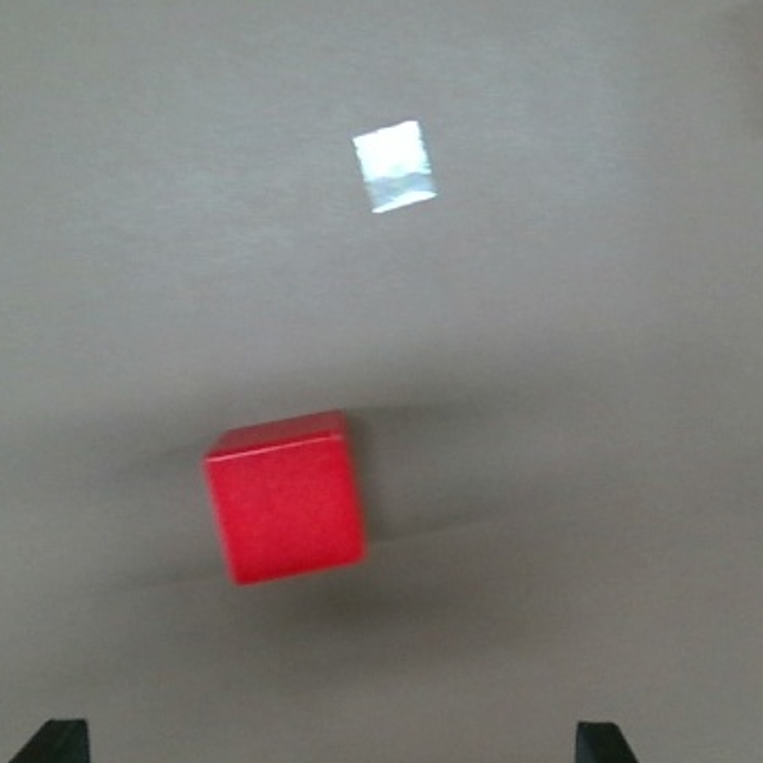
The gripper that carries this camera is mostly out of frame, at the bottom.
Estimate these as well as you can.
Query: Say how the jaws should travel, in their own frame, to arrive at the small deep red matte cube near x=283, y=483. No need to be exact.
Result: Left 3 cm, up 3 cm and forward 13 cm
